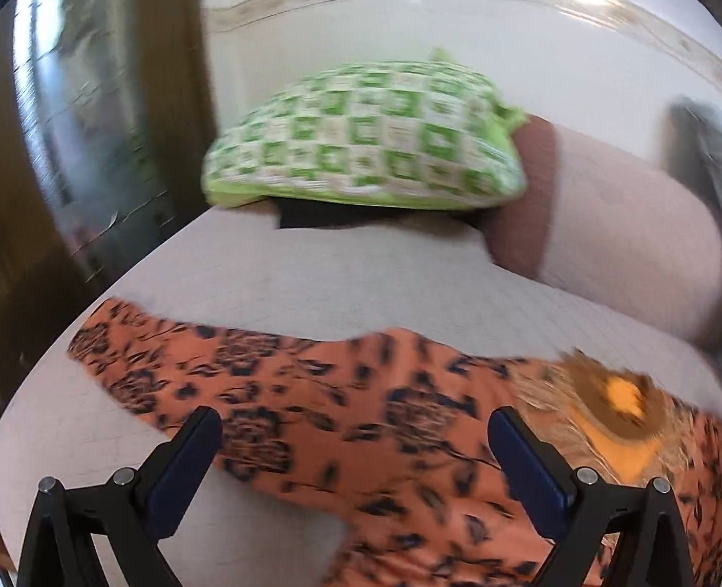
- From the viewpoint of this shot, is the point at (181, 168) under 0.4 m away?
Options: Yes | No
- No
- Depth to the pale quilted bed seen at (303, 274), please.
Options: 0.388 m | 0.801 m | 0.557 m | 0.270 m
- 0.388 m
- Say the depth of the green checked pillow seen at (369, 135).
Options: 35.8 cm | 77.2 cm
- 35.8 cm
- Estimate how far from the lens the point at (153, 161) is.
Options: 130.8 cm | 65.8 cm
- 65.8 cm
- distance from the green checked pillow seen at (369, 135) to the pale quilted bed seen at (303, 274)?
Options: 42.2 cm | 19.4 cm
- 19.4 cm
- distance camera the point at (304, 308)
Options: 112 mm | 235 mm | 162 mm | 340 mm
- 340 mm
